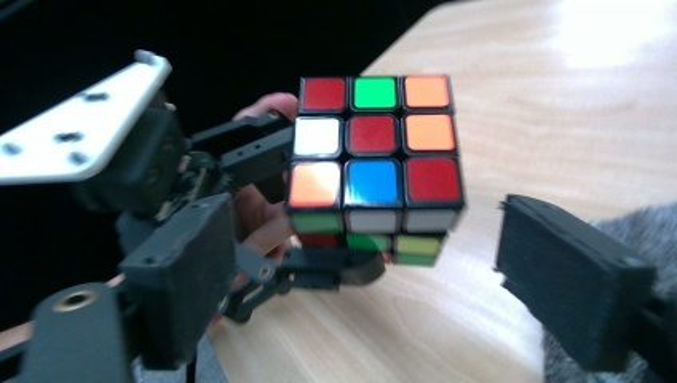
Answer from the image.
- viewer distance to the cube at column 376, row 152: 114 mm
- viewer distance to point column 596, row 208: 218 mm
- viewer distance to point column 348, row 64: 1127 mm
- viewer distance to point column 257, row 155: 182 mm
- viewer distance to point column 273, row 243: 213 mm
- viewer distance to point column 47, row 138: 132 mm
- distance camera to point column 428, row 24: 575 mm
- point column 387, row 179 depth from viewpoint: 110 mm
